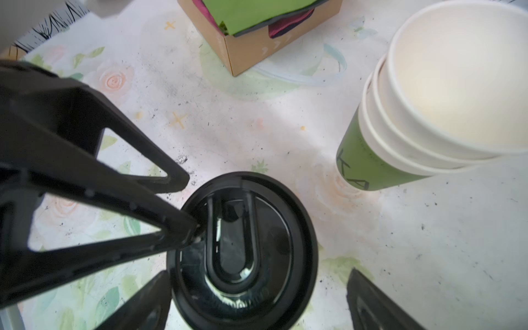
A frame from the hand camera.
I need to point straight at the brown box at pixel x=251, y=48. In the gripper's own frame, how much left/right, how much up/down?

0.6 cm to the left and 11.8 cm up

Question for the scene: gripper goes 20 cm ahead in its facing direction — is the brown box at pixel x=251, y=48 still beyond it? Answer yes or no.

yes

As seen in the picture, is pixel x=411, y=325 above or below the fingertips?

below

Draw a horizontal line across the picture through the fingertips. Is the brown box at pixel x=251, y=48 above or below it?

above

